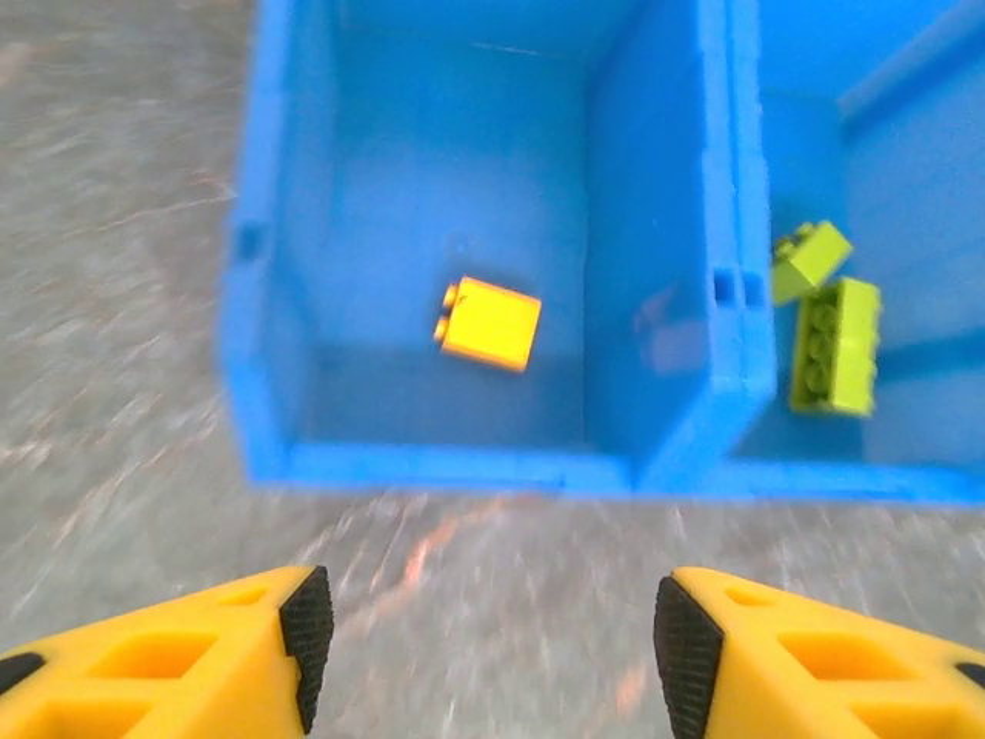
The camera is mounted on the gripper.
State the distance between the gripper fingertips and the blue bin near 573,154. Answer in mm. Something like 263 millimetres.
